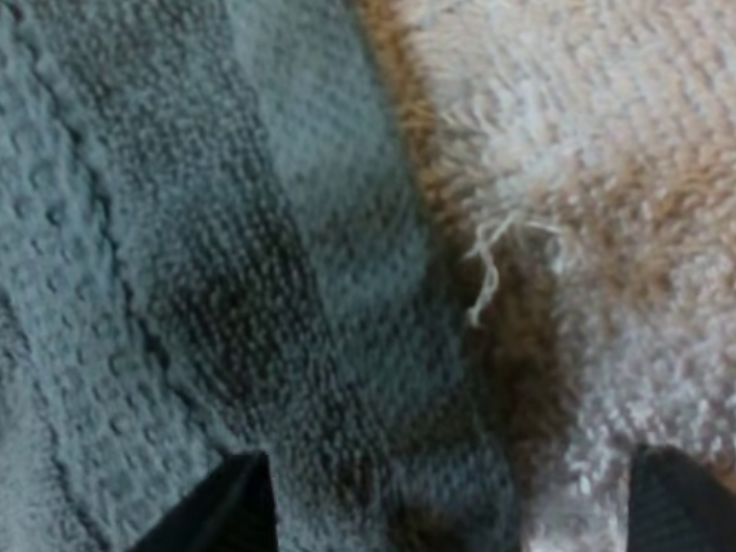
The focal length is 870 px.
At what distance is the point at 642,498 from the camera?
0.359ft

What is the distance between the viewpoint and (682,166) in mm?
103

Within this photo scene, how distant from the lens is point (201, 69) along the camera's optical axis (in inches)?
4.73

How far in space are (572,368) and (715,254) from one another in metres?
0.024

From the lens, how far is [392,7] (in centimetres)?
11.1

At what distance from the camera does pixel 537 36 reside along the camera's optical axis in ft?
0.356

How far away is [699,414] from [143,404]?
0.269ft

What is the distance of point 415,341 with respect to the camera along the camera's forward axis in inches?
4.70

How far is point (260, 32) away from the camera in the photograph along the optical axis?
0.115 metres

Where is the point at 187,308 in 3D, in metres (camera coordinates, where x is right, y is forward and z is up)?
(-0.027, 0.129, -0.005)

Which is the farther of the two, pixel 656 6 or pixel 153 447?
pixel 153 447

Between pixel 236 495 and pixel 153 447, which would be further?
pixel 153 447

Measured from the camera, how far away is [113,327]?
0.442ft

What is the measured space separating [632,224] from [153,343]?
72 millimetres

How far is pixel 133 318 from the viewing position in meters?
0.133

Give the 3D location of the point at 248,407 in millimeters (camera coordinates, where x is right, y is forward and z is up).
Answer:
(-18, 132, -20)

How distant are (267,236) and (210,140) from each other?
0.050 ft

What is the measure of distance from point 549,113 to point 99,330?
0.075 metres

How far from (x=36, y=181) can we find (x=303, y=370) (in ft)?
0.156

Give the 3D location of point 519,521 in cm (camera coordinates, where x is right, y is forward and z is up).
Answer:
(2.2, 12.3, -3.5)
